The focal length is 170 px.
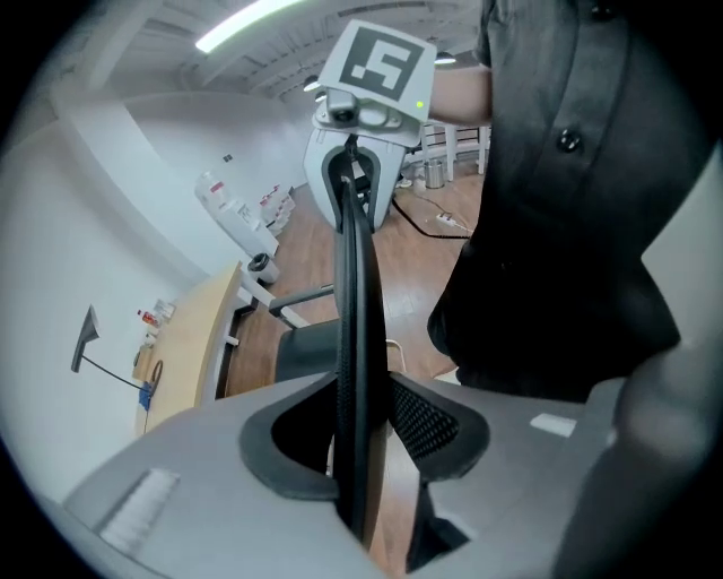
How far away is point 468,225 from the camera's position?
145.3 cm

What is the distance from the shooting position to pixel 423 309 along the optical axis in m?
1.140

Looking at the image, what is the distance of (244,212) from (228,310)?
1797mm

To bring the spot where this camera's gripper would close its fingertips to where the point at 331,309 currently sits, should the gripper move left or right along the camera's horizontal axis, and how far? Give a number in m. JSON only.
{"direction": "left", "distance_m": 0.257}

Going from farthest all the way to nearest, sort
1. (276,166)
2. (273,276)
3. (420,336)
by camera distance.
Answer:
(276,166) > (273,276) > (420,336)

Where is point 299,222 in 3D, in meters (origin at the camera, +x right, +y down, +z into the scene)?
(-1.017, -1.072, 2.618)

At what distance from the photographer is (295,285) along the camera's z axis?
1739mm

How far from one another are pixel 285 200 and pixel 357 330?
11.762 ft

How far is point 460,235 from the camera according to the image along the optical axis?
141.0 centimetres

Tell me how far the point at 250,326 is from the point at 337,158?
196.2cm

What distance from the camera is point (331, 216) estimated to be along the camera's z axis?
0.173 meters

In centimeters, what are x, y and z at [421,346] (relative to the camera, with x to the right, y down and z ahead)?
(38.0, 37.6, 100.5)

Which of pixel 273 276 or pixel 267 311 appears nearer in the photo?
pixel 267 311

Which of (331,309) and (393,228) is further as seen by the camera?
(393,228)

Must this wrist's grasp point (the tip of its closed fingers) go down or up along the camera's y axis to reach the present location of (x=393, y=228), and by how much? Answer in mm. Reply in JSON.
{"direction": "up", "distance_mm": 669}

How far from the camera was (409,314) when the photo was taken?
3.775 feet

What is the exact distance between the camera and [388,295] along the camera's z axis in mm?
1292

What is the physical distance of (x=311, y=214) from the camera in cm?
264.4

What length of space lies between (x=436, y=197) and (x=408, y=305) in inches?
60.94

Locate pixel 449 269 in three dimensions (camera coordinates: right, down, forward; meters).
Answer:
(0.689, -0.137, 1.250)

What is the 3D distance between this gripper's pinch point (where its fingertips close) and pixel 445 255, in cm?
145.3

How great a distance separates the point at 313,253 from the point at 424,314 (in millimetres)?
1429

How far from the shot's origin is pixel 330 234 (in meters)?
2.076

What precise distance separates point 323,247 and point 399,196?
1.224 meters

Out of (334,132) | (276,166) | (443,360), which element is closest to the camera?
(334,132)

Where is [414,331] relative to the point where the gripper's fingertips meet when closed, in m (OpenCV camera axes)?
(0.338, 0.243, 0.965)

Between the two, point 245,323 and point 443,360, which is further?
point 245,323
